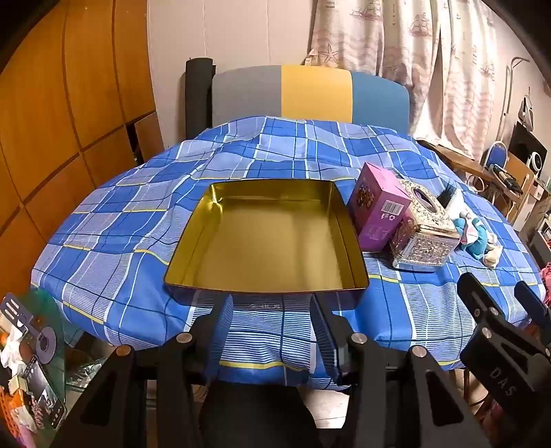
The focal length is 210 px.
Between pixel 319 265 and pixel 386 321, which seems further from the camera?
pixel 319 265

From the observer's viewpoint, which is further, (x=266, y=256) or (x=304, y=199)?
(x=304, y=199)

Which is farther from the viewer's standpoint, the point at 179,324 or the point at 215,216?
the point at 215,216

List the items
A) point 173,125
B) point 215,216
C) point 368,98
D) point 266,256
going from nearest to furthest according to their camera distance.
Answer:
point 266,256 → point 215,216 → point 368,98 → point 173,125

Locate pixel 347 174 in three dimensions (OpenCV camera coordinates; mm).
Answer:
(220, -189, 560)

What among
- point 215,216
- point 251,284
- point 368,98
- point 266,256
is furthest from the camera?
point 368,98

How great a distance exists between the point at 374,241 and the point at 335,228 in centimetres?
8.7

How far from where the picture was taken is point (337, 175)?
543 mm

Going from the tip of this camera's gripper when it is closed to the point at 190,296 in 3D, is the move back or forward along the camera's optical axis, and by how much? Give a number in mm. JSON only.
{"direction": "forward", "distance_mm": 139}

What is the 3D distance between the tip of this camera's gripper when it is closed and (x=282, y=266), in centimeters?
21.4

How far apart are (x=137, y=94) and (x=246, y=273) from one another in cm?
136.4

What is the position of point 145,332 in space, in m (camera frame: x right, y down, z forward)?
(-0.190, 0.138, 0.257)

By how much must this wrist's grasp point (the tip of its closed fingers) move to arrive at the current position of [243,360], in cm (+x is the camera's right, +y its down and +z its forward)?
(-3.4, 11.5, 10.3)

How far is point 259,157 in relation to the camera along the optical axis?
67.5cm

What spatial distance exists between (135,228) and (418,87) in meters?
1.555

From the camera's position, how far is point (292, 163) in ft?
2.010

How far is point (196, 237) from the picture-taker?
0.379 meters

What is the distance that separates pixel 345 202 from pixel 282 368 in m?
0.380

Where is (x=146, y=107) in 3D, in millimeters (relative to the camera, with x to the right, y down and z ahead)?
(-831, -890, 1025)

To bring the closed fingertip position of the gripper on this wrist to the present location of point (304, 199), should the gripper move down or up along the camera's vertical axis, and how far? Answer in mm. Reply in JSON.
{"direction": "up", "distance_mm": 129}

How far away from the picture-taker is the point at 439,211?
0.288 metres

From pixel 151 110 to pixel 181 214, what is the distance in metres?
1.233

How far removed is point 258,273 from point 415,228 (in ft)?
0.853

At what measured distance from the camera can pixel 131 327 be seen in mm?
262

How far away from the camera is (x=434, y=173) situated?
58.9 centimetres

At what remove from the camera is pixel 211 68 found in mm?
922

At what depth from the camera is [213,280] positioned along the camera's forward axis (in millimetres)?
331
